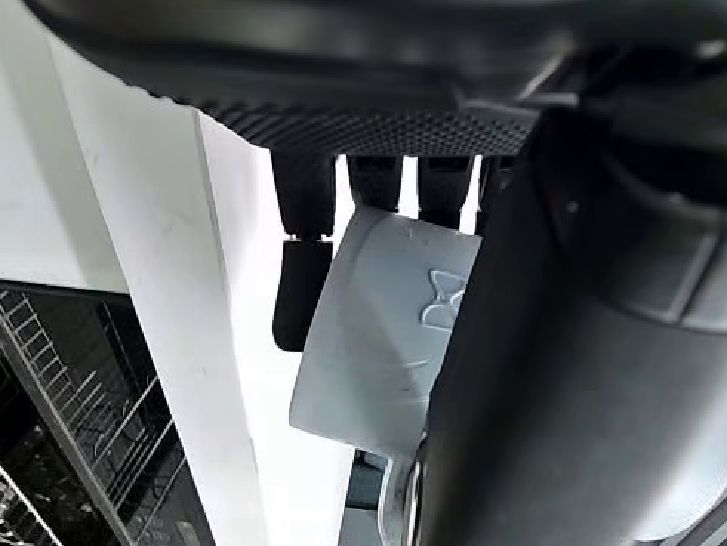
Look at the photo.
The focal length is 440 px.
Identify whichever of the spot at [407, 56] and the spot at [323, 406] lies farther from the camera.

The spot at [323, 406], it's more distant.

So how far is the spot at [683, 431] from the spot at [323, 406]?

Estimated: 3.0 inches.

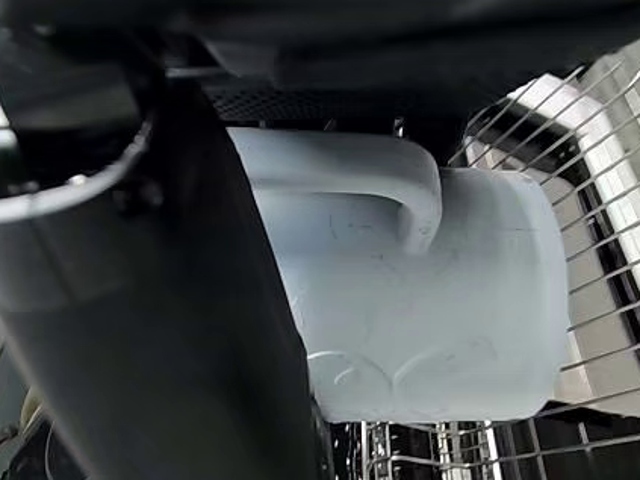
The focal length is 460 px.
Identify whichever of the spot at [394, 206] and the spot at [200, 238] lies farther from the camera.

The spot at [394, 206], it's more distant.

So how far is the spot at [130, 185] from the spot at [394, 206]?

Estimated: 2.6 inches.

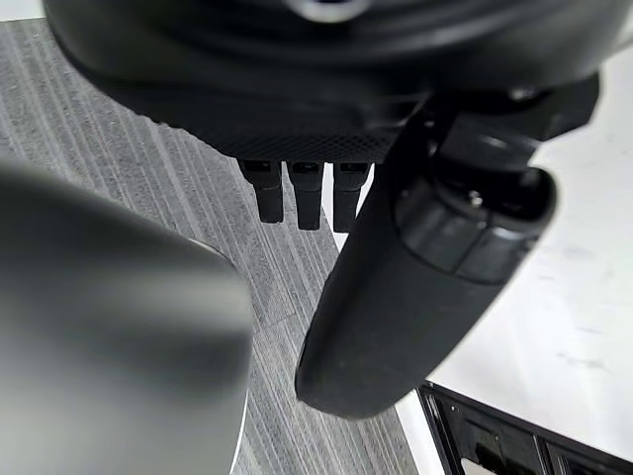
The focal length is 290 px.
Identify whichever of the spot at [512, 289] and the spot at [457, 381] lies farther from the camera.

The spot at [457, 381], it's more distant.

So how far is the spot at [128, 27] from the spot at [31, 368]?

Estimated: 2.7 inches.

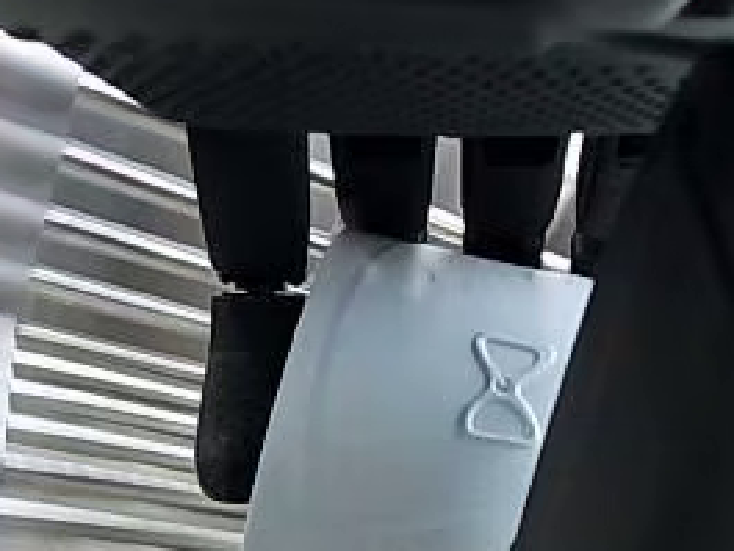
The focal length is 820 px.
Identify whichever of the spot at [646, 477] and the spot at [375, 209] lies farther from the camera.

The spot at [375, 209], it's more distant.

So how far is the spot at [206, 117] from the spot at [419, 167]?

Estimated: 2.0 inches.

